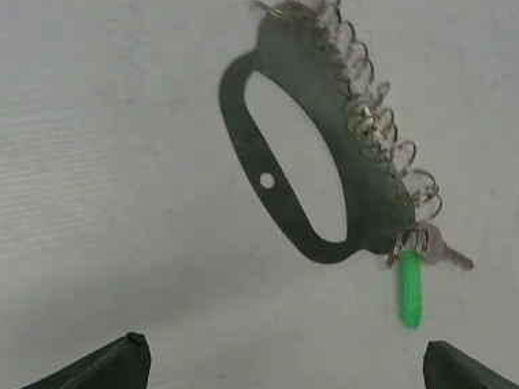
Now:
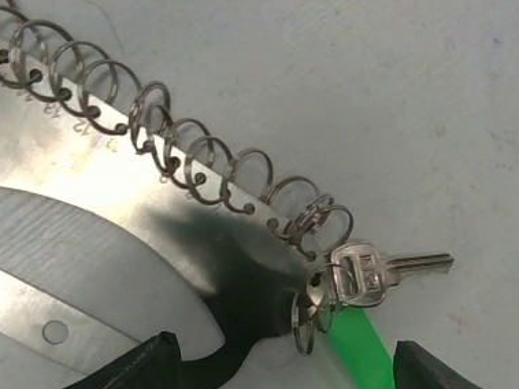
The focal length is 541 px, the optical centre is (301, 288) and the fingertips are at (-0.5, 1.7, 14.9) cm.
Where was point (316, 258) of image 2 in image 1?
[412, 221]
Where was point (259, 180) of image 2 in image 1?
[405, 159]
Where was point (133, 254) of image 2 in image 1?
[324, 163]
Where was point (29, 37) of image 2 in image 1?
[337, 27]
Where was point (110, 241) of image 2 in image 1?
[317, 149]
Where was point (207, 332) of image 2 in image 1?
[340, 228]
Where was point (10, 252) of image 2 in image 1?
[267, 122]
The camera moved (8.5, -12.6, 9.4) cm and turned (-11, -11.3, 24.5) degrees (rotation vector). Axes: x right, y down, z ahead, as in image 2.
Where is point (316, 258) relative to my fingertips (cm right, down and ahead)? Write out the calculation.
Match in image 1: (412, 221)
Lens distortion: small
Without the rotation = (412, 221) rotated by (11, 11.3, -24.5) degrees = (469, 38)
Disparity in y = 38 - 258 = -220 px
Pixels from centre = 38 - 288 = -250 px
Depth = (focal length * move down - pixels from centre * move ahead) / disparity = (541 * (-12.6) - (-250) * 9.4) / (-220) = (-6816.6 - (-2350)) / (-220) = -4466.6 / (-220) = 20.3 cm
Right of the camera = (x - centre x) * depth / focal length = (316 - 301) * 20.3 / 541 = 0.6 cm
Down from the camera = (y - centre y) * depth / focal length = (258 - 288) * 20.3 / 541 = -1.1 cm
Offset = (right, down, depth) - fingertips = (0.6, -1.1, 20.3) - (-0.5, 1.7, 14.9) = (1.1, -2.8, 5.4) cm
Between the fingers? no
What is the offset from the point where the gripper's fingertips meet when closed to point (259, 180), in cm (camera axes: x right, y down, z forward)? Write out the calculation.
Match in image 1: (405, 159)
Lens distortion: small
Without the rotation = (405, 159) rotated by (11, 11.3, -24.5) degrees = (434, -26)
Disparity in y = -26 - 180 = -206 px
Pixels from centre = -26 - 288 = -314 px
Depth = (focal length * move down - pixels from centre * move ahead) / disparity = (541 * (-12.6) - (-314) * 9.4) / (-206) = (-6816.6 - (-2951.6)) / (-206) = -3865 / (-206) = 18.8 cm
Right of the camera = (x - centre x) * depth / focal length = (259 - 301) * 18.8 / 541 = -1.5 cm
Down from the camera = (y - centre y) * depth / focal length = (180 - 288) * 18.8 / 541 = -3.8 cm
Offset = (right, down, depth) - fingertips = (-1.5, -3.8, 18.8) - (-0.5, 1.7, 14.9) = (-1.0, -5.5, 3.9) cm
Between the fingers? no
